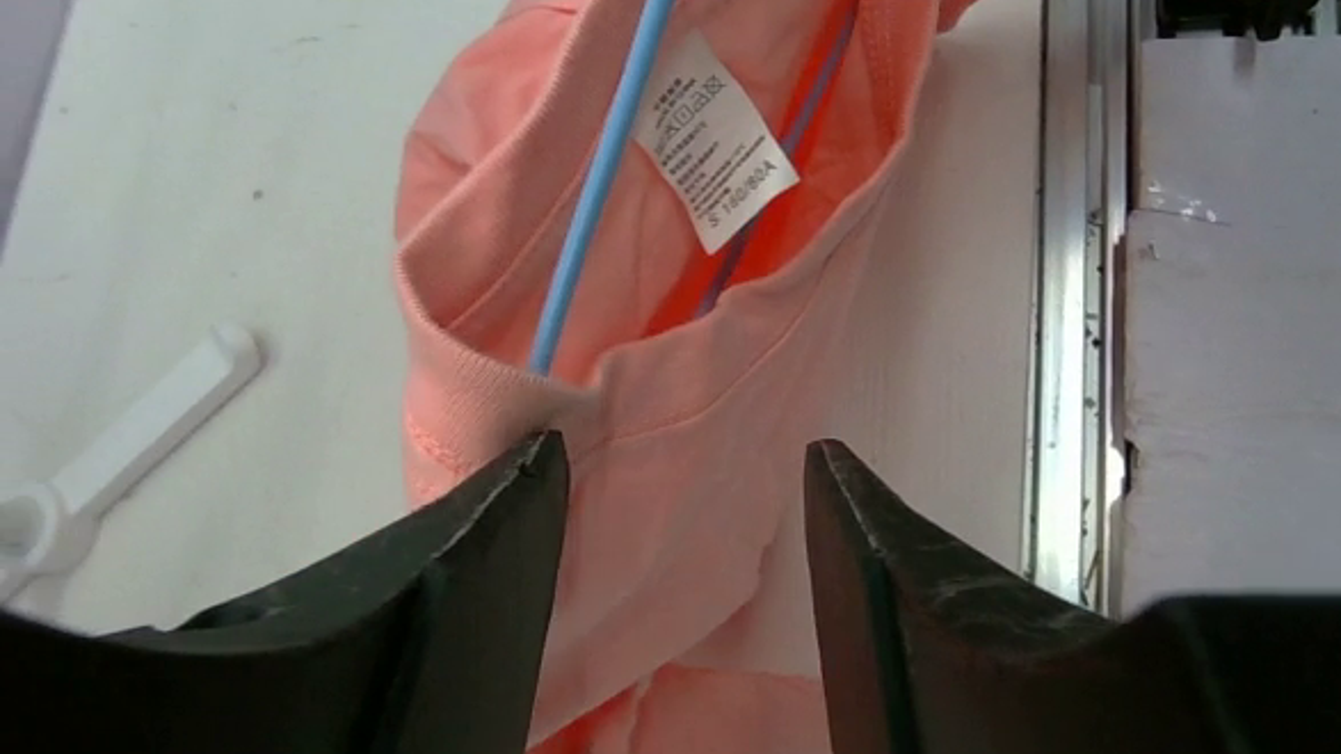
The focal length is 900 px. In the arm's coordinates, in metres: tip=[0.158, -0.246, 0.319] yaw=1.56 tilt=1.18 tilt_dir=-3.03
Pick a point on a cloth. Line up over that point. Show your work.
Cloth: at (681, 394)
Where the gripper would land: (881, 560)
Gap right in the image ≈ -0.007 m
Gap up in the image ≈ 0.016 m
Image right, in the arm's axes = (cos(yaw), sin(yaw)) = (cos(1.56), sin(1.56)) = (0.011, 1.000)
Image up, in the arm's axes = (-sin(yaw), cos(yaw)) = (-1.000, 0.011)
Move = gap right × image right + gap up × image up = -0.007 × (0.011, 1.000) + 0.016 × (-1.000, 0.011) = (-0.016, -0.007) m
New position = tip + move = (0.158, -0.246) + (-0.016, -0.007) = (0.142, -0.253) m
Length of the move = √((-0.016)² + (-0.007)²) = 0.017 m
Already lined up (within 0.02 m)? 0.017 < 0.02, so yes
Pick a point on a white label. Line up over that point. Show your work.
White label: at (697, 126)
Where the gripper would land: (881, 560)
Gap right in the image ≈ -0.002 m
Gap up in the image ≈ 0.071 m
Image right, in the arm's axes = (cos(yaw), sin(yaw)) = (cos(1.56), sin(1.56)) = (0.011, 1.000)
Image up, in the arm's axes = (-sin(yaw), cos(yaw)) = (-1.000, 0.011)
Move = gap right × image right + gap up × image up = -0.002 × (0.011, 1.000) + 0.071 × (-1.000, 0.011) = (-0.071, -0.001) m
New position = tip + move = (0.158, -0.246) + (-0.071, -0.001) = (0.087, -0.247) m
Length of the move = √((-0.071)² + (-0.001)²) = 0.071 m
Already lined up (within 0.02 m)? 0.071 ≥ 0.02, so no
